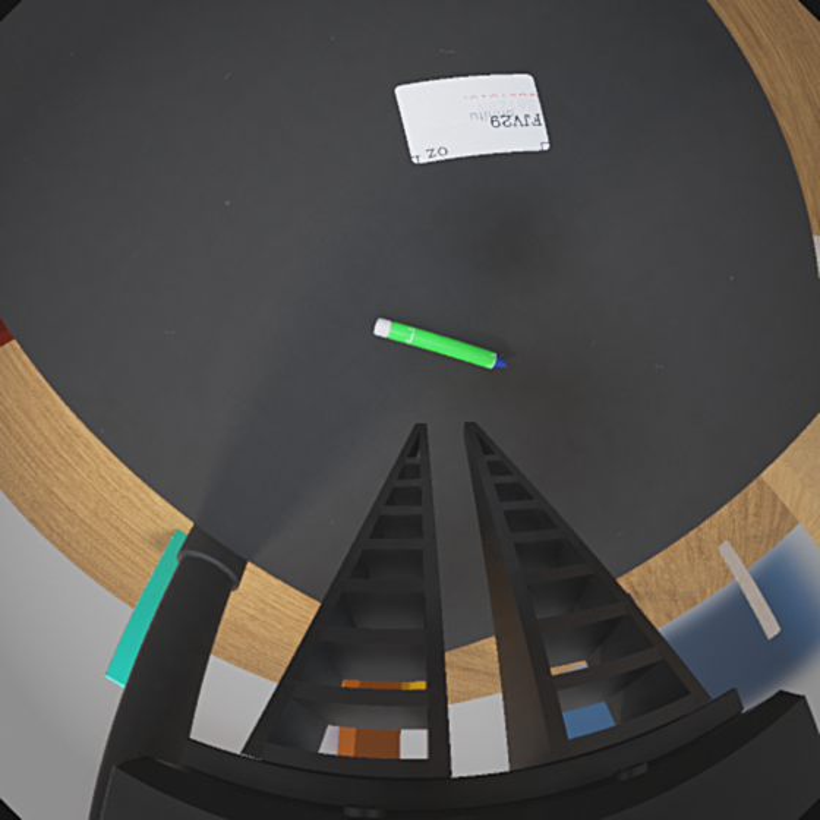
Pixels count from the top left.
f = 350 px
- claw alignment to the card seen at (472, 116) (inches): 1.0 to the right / 5.6 up
- pixel (785, 350) above/below tool axis (wrist cam) (inches): 0.5 up
- L/R offset from the gripper to pixel (785, 350) (inches): 15.6 to the right
- wrist-cam end effector alignment to pixel (658, 179) (inches): 6.3 to the right / 4.9 up
- the card seen at (472, 116) distance along gripper axis (inches): 4.7
